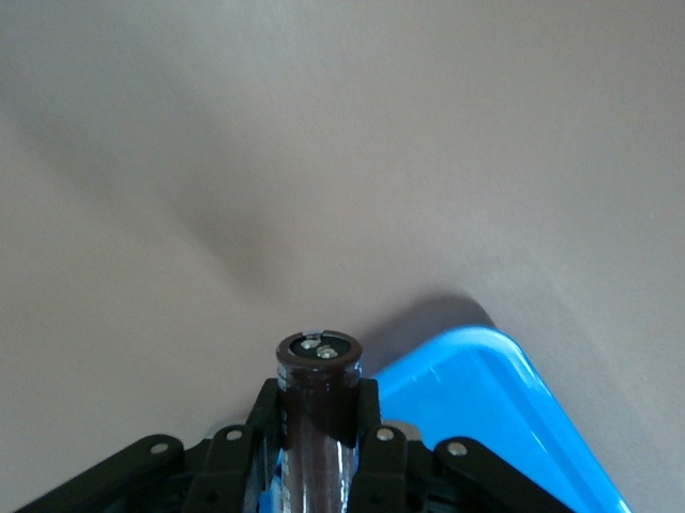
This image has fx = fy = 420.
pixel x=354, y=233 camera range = 258 mm
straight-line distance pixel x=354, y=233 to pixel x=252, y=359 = 111 mm
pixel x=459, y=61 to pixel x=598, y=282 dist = 165 mm
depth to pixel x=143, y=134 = 243 mm
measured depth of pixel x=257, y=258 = 263 mm
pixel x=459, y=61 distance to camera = 232 mm
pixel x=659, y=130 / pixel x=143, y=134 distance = 304 mm
